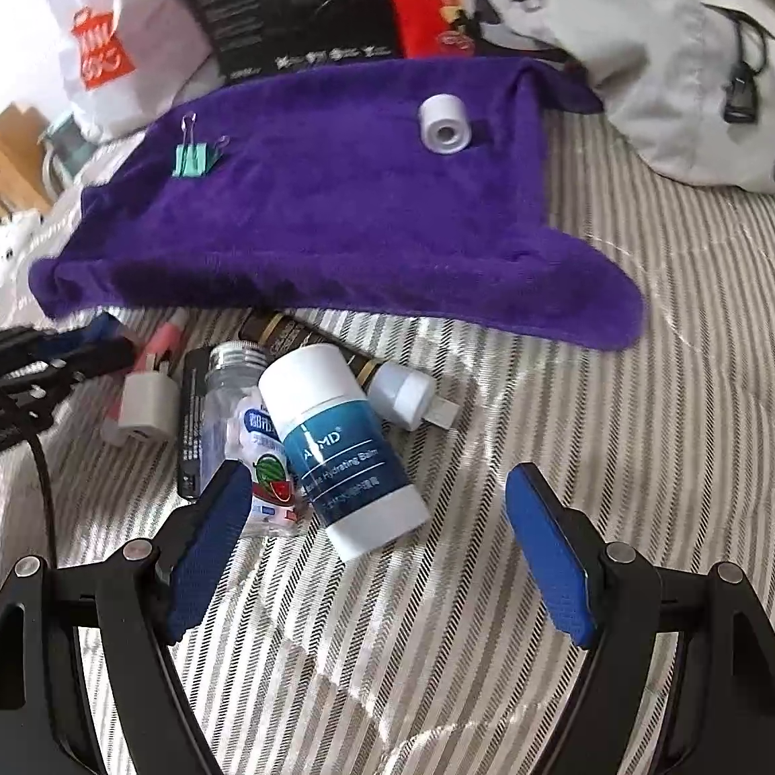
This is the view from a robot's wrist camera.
Question: For this image, determine the depth of the purple cloth at (x=324, y=206). [cm] A rough figure will do. Just the number.
Answer: 23

Question: Set the gripper width for the teal label at (x=346, y=466): how wide is it in cm? A rough figure will do. Just the number.
Answer: 3

